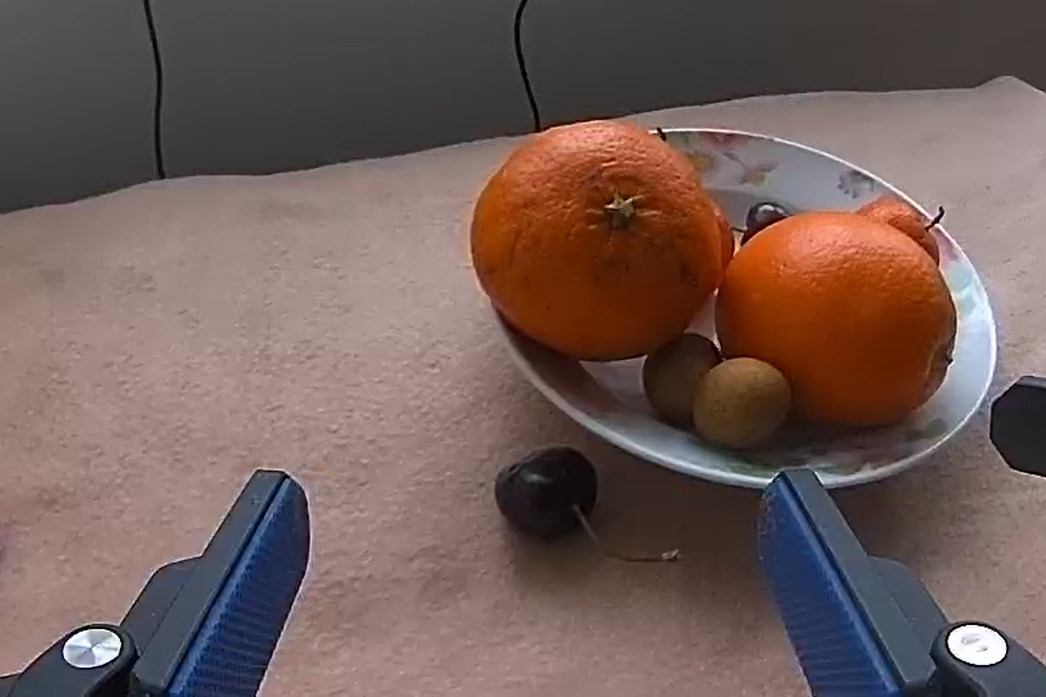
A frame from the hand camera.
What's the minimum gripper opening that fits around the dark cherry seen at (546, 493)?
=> About 2.8 cm.
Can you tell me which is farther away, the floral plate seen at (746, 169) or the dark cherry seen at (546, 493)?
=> The floral plate.
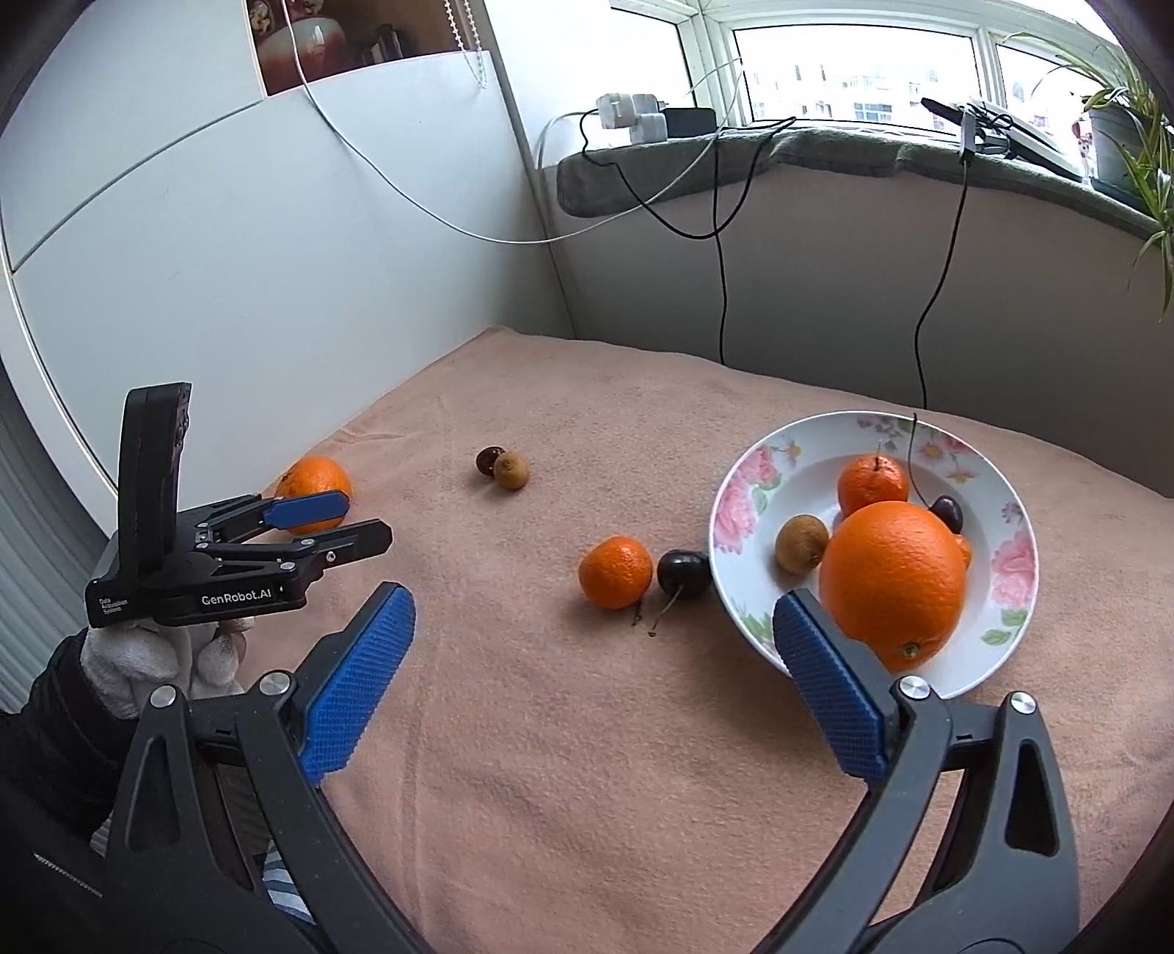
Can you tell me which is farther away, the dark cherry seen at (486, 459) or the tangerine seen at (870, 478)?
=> The dark cherry.
